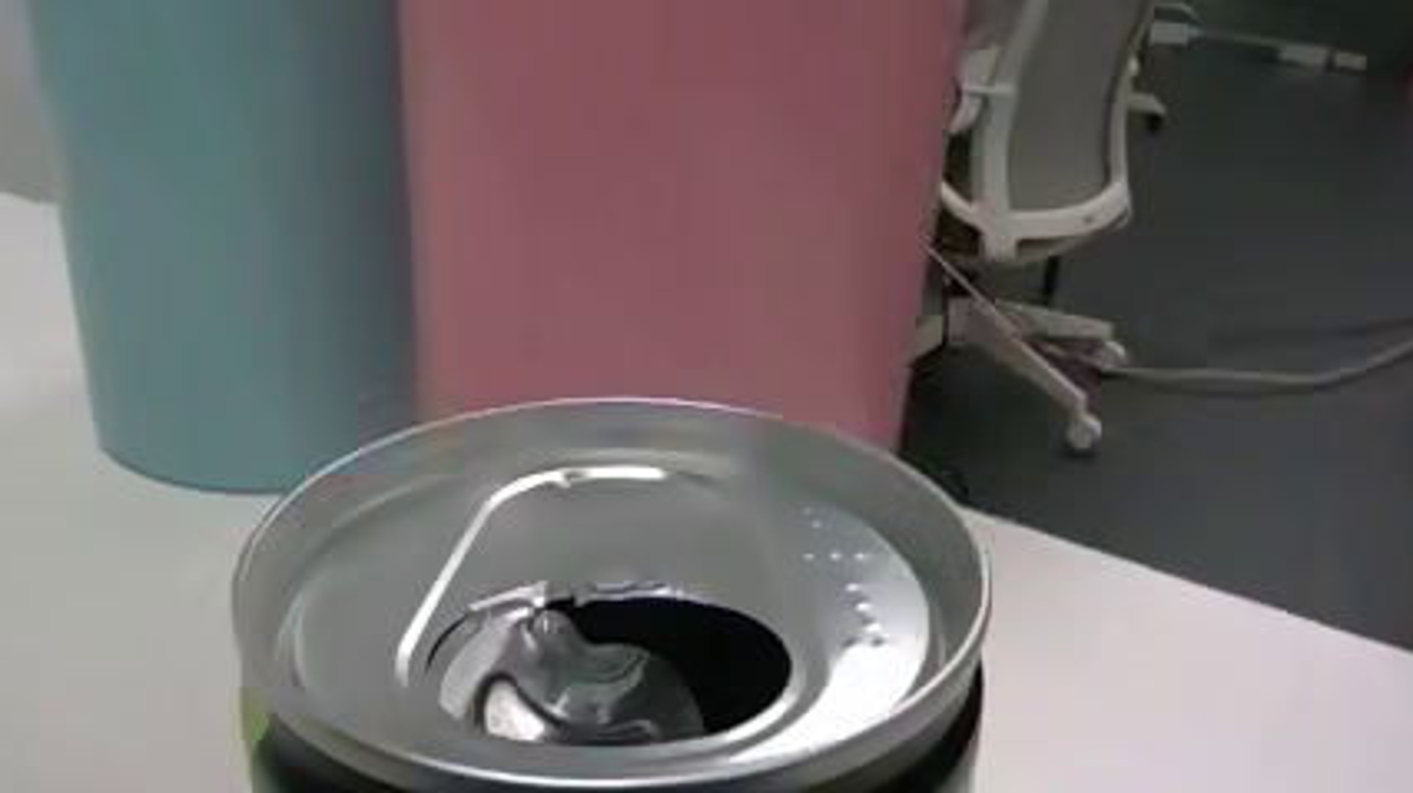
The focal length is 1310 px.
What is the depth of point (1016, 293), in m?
3.04
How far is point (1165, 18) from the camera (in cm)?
653.2
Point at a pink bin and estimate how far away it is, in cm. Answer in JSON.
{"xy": [724, 121], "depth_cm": 30.6}
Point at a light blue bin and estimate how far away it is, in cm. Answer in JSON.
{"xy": [217, 54], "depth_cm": 40.0}
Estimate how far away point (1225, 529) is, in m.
2.16
